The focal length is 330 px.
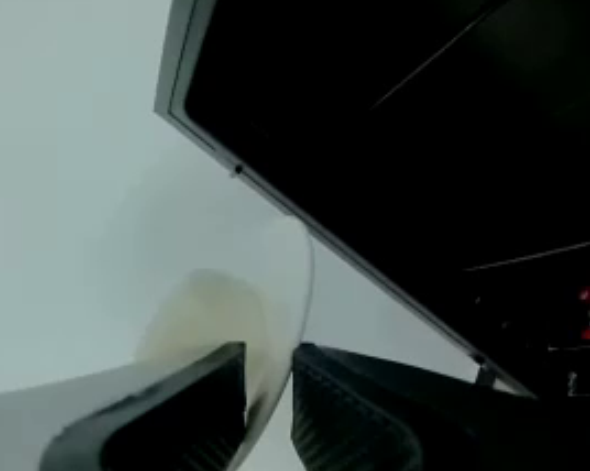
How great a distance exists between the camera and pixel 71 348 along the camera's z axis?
472 mm

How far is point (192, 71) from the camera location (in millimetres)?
223

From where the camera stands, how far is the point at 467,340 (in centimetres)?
39.1

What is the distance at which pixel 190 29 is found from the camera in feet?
0.612

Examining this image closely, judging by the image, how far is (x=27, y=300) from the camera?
0.451 meters

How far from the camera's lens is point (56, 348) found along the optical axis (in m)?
0.462
